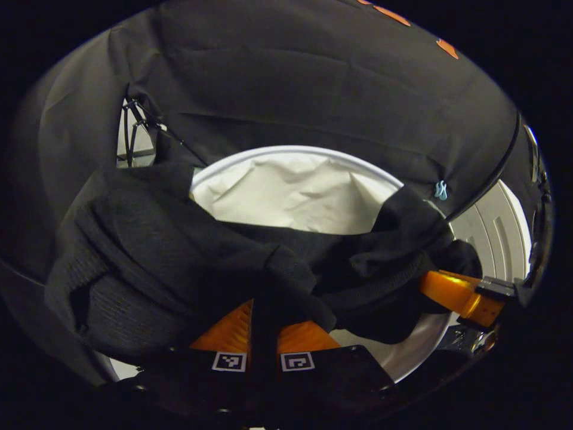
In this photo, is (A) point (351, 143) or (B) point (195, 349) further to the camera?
(A) point (351, 143)

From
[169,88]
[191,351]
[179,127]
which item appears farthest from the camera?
[179,127]

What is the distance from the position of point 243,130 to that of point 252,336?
75.2 centimetres

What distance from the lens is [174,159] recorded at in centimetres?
68.6

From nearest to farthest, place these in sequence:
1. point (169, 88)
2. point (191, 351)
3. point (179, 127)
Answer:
point (191, 351) → point (169, 88) → point (179, 127)

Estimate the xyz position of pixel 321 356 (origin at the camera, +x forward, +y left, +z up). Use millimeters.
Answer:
(64, -19, -73)

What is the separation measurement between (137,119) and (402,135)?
1.029 meters

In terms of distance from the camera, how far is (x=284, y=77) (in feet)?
1.536

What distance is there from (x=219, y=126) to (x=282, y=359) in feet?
2.555

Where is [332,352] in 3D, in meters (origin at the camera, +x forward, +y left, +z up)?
(0.068, -0.025, -0.074)

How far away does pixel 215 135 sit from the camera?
66.7cm

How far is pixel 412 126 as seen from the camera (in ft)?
1.924

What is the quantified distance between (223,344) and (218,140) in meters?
0.782

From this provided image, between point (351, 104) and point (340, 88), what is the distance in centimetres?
8.3

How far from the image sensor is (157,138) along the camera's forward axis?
55.2cm

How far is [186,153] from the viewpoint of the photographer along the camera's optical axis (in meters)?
0.660

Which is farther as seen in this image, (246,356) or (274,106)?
(274,106)

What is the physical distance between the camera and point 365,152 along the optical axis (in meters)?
0.725

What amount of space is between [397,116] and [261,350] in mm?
828

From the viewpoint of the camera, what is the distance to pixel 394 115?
1.810 feet

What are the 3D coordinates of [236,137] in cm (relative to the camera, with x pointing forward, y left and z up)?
(69.9, 19.5, 35.8)

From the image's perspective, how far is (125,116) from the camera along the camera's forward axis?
0.379 meters
